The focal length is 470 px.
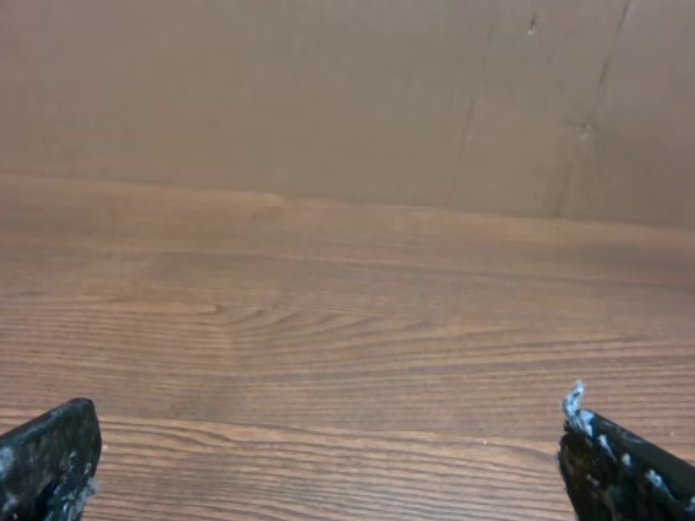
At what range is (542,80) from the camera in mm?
556

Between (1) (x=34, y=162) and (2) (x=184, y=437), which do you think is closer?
(2) (x=184, y=437)

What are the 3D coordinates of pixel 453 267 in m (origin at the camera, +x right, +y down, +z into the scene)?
(0.110, 0.007, 0.492)

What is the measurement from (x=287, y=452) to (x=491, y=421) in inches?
5.43

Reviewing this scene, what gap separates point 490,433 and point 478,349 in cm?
8.4

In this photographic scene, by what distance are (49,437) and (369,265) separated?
40.8 cm

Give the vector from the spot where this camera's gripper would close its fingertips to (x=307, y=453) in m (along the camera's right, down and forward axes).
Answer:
(-0.021, 0.082, 0.186)

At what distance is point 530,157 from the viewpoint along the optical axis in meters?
0.600

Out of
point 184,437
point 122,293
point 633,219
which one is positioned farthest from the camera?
point 633,219

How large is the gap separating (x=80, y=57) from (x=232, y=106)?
0.180 meters

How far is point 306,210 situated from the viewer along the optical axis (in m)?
0.580

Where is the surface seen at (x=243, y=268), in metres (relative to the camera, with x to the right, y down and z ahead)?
(-0.100, 0.008, 0.451)

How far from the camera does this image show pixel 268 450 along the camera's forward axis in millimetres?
279

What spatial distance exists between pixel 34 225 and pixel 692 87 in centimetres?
76.3

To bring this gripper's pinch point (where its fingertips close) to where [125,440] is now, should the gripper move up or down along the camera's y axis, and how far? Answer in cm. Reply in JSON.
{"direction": "down", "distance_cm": 7.3}

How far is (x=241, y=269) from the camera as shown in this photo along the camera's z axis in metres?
0.448

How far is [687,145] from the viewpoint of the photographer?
0.595m

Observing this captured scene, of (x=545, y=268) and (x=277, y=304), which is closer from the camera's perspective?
(x=277, y=304)

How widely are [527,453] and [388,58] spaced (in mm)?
435

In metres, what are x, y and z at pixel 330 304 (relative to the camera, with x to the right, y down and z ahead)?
(-0.015, 0.039, 0.415)

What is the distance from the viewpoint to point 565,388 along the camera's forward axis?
0.351m

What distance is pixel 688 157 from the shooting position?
0.602 meters

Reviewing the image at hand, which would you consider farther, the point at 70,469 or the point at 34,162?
the point at 34,162

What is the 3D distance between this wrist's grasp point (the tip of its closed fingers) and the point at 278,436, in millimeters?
212

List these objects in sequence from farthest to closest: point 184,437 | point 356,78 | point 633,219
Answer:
point 633,219 → point 356,78 → point 184,437

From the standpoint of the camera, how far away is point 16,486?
0.070 metres

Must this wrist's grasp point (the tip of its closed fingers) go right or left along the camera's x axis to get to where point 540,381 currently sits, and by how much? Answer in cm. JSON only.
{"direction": "right", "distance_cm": 14.8}
